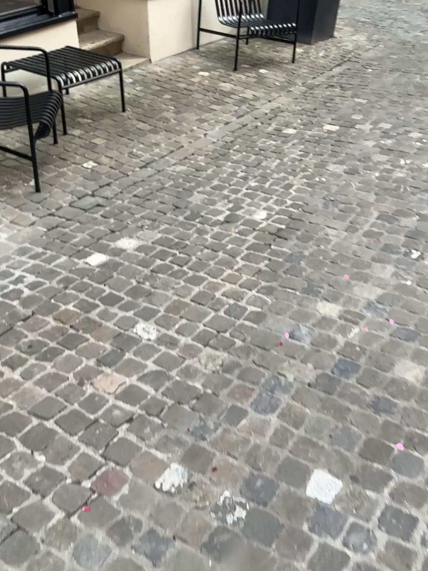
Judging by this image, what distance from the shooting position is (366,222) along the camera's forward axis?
3233 mm

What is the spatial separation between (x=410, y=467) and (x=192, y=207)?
6.49 feet

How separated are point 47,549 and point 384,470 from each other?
3.15 ft

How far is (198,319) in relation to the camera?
2.53 m

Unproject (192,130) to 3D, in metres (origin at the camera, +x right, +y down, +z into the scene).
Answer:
(-0.15, -1.10, 4.48)

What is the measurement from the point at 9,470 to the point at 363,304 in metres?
1.47

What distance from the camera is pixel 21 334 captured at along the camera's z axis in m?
2.47

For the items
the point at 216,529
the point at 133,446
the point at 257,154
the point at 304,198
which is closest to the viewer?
the point at 216,529

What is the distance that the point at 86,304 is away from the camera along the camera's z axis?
2.64m

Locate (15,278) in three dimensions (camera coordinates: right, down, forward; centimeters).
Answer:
(-88, -3, 284)

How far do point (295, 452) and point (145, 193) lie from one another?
6.82 ft

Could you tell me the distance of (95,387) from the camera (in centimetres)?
220

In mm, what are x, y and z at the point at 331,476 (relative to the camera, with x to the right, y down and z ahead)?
(341, 555, 1838)

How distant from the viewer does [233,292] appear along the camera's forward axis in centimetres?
269

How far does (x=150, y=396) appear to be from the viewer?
2.16 meters

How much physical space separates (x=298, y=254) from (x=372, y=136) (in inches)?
71.2

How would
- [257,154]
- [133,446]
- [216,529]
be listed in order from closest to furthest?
[216,529] < [133,446] < [257,154]

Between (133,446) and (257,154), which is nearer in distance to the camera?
(133,446)

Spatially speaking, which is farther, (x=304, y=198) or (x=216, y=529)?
(x=304, y=198)

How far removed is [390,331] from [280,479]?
2.78 feet

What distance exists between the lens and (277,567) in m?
1.59

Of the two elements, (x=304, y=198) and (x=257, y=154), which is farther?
(x=257, y=154)

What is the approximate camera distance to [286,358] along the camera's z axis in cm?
231
